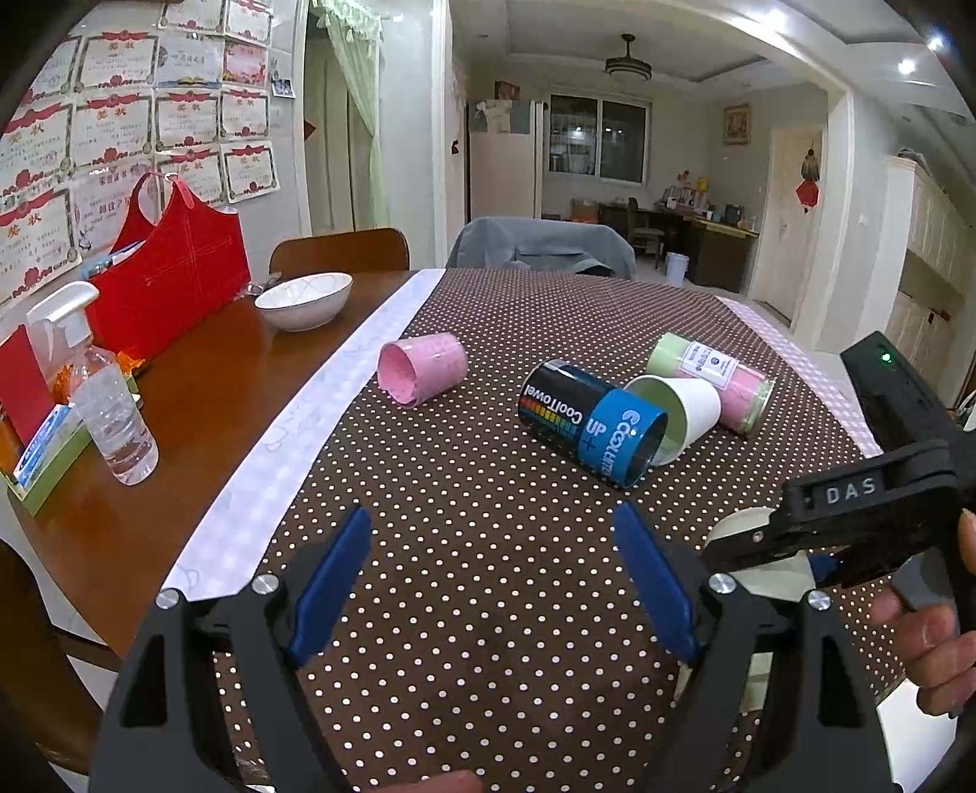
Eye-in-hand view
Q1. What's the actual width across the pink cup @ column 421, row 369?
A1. 6 centimeters

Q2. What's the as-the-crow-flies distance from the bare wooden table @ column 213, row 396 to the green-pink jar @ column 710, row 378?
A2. 56 centimeters

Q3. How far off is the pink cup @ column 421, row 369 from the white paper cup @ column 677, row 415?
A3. 22 centimeters

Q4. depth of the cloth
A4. 25 centimeters

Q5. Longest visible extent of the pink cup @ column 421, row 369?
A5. 10 centimeters

